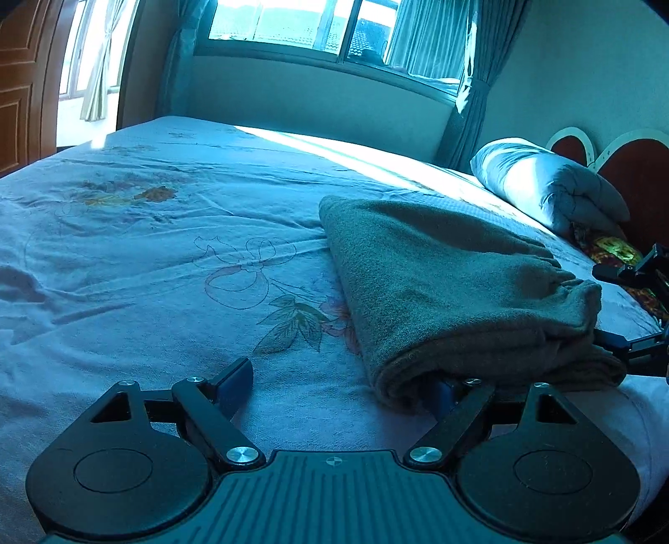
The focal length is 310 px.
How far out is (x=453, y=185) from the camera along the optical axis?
0.871m

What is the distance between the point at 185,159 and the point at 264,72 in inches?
49.34

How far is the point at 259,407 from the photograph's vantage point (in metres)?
0.131

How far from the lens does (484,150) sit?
1.133 m

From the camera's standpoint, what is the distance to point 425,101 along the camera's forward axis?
157.4 cm

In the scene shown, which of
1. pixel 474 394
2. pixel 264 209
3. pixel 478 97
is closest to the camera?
pixel 474 394

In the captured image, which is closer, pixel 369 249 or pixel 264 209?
pixel 369 249

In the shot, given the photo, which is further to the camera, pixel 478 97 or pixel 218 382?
pixel 478 97

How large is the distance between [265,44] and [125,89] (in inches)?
33.86

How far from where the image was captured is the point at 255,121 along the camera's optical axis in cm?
146.8

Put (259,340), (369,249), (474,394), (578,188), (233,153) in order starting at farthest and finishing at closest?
1. (578,188)
2. (233,153)
3. (369,249)
4. (259,340)
5. (474,394)

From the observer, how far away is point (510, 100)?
1.496 meters

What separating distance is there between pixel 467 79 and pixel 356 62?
2.239 feet

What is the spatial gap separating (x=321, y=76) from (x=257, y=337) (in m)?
1.733

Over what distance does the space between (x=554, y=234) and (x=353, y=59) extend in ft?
4.965

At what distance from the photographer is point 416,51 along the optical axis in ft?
5.453

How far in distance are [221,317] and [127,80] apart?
195.6cm

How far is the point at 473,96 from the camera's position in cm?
147.6

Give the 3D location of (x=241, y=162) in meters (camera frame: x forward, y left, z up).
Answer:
(0.538, 0.175, 0.241)

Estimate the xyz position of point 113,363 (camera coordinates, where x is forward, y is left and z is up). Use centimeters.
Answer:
(12.6, 11.1, -3.6)

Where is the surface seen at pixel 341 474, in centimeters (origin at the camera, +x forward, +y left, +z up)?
(5.7, -0.2, -3.8)

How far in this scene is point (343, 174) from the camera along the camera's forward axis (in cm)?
60.1

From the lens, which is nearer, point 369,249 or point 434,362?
point 434,362
